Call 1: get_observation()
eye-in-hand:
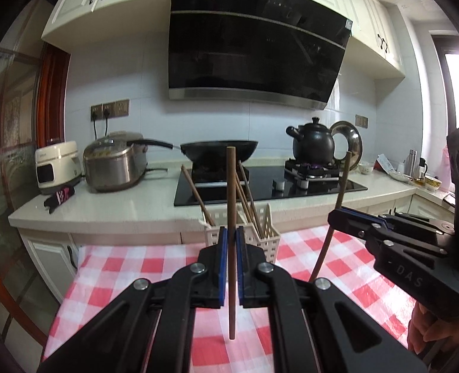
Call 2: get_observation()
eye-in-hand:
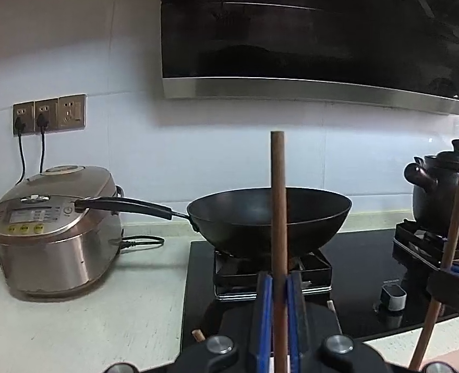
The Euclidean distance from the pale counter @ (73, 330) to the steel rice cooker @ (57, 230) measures 16.8 centimeters.
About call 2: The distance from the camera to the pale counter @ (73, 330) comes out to 45.1 centimeters.
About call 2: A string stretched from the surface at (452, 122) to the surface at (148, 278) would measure 105.6 centimeters.
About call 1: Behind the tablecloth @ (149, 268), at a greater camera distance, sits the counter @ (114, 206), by 10.8 centimeters.
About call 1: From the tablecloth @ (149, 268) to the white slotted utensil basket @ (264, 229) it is 29.2 centimeters.
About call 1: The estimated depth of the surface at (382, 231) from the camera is 8.9 centimeters.
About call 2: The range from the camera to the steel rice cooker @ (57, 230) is 49.9 centimeters.
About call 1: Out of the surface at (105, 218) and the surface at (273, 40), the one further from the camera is the surface at (273, 40).
